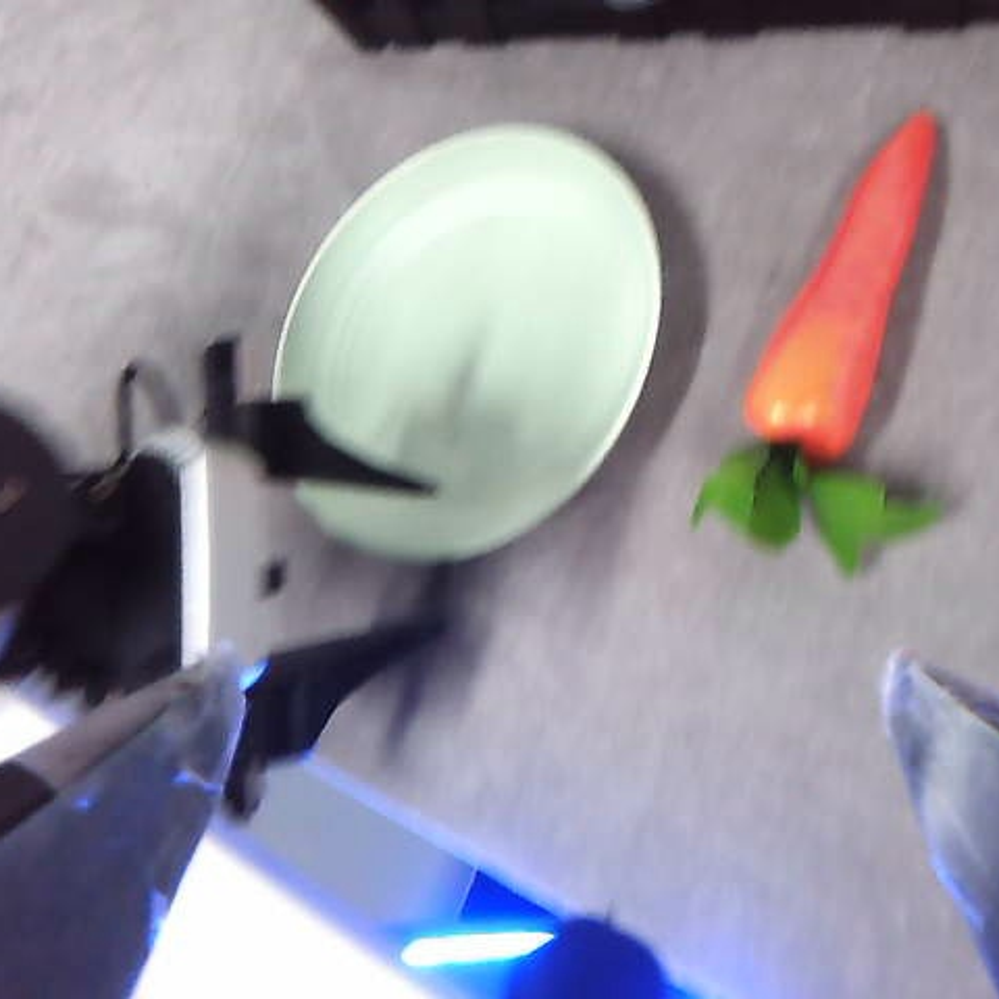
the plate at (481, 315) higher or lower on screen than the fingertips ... higher
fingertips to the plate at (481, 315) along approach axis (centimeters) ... 32.7
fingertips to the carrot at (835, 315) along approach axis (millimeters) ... 219
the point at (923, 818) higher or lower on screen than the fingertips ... lower
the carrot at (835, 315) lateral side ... right
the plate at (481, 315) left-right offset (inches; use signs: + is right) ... -1.6
